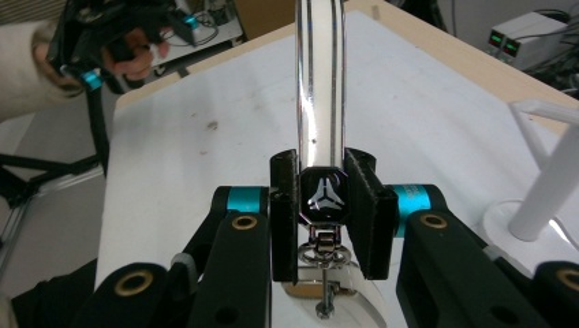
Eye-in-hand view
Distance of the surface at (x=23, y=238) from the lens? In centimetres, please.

About 129.9 cm

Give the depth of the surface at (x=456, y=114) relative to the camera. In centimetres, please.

About 35.1 cm

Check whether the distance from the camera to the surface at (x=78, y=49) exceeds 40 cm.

No

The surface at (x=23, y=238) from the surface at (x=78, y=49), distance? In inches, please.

About 57.9 in

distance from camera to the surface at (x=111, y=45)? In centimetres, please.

About 34.0 cm

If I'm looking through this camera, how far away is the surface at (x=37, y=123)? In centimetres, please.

About 201.2 cm

